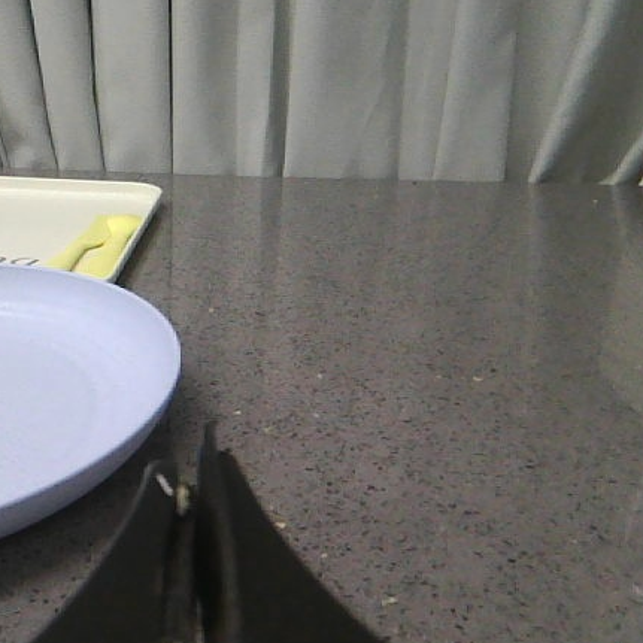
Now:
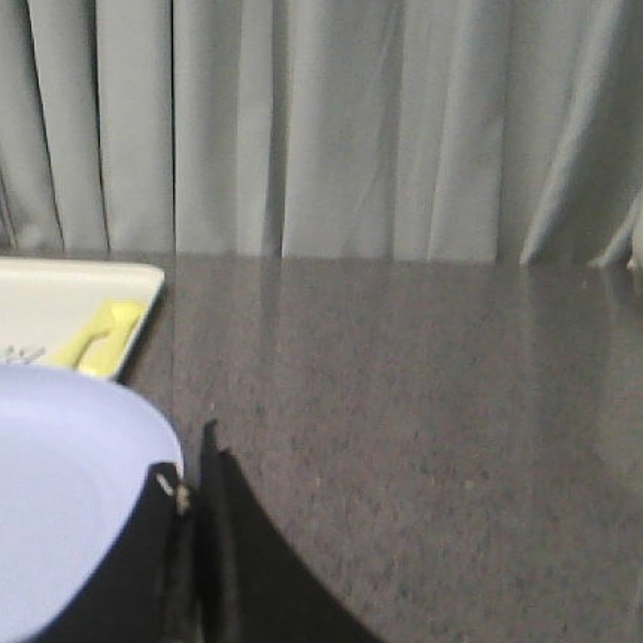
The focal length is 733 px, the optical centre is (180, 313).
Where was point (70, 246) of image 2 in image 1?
[65, 167]
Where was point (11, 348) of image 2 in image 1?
[3, 258]
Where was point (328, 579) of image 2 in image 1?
[331, 462]
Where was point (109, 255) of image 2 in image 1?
[105, 175]
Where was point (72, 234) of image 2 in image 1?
[66, 156]
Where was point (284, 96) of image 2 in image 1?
[286, 6]
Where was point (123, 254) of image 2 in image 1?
[119, 174]
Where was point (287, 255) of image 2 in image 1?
[288, 176]
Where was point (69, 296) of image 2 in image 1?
[63, 213]
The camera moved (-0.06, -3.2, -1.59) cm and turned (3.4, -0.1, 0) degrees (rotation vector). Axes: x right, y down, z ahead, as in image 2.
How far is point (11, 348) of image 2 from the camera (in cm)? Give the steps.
Match in image 1: (3, 258)
Lens distortion: small
Without the rotation = (3, 258) rotated by (-3.4, 0.1, 0) degrees = (5, 302)
Parallax in y = 302 − 348 = -46 px
Pixels from centre = 302 − 313 = -11 px
Depth = (focal length × move down − pixels from centre × move ahead) / parallax = (733 × (-3.2) − (-11) × (-1.59)) / (-46) = (-2345.6 − 17.49) / (-46) = -2363.09 / (-46) = 51.4 cm
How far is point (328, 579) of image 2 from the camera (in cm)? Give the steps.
Match in image 1: (331, 462)
Lens distortion: small
Without the rotation = (331, 462) rotated by (-3.4, 0.1, 0) degrees = (334, 508)
Parallax in y = 508 − 579 = -71 px
Pixels from centre = 508 − 313 = 195 px
Depth = (focal length × move down − pixels from centre × move ahead) / parallax = (733 × (-3.2) − 195 × (-1.59)) / (-71) = (-2345.6 − (-310.05)) / (-71) = -2035.55 / (-71) = 28.7 cm
